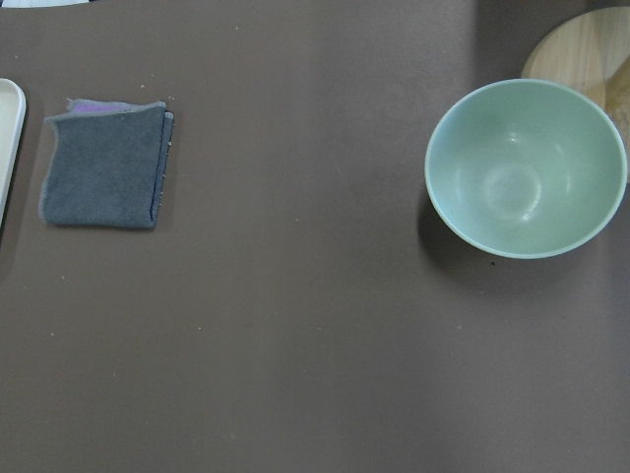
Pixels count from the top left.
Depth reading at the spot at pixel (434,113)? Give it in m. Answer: 0.402m.
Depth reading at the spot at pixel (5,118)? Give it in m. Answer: 0.495m.
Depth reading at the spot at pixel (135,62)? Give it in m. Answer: 0.477m.
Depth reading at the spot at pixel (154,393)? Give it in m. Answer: 0.404m.
